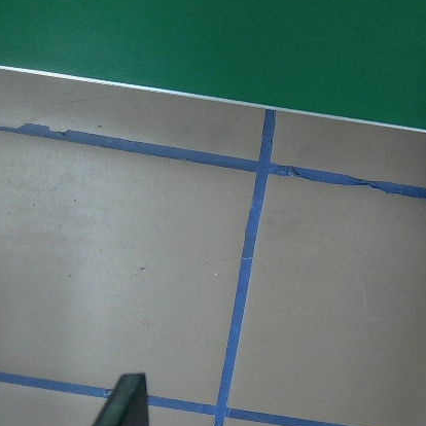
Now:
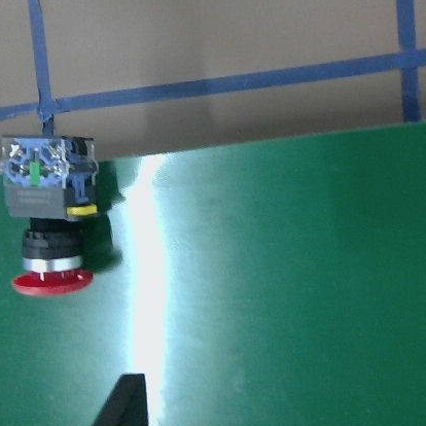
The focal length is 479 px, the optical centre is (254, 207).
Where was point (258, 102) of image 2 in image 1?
out of view
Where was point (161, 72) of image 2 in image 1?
out of view
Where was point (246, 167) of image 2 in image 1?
out of view
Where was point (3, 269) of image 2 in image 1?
out of view
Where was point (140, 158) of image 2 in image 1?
out of view
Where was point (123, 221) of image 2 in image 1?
out of view
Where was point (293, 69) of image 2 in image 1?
out of view
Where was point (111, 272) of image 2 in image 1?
out of view
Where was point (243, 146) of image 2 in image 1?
out of view
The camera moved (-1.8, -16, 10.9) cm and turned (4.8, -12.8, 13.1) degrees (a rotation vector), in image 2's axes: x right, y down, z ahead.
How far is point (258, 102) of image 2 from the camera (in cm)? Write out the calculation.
Match in image 1: out of view, so can't triangulate
Estimated depth: about 30.7 cm
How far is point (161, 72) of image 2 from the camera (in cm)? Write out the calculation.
Match in image 1: out of view, so can't triangulate
Estimated depth: about 31.7 cm
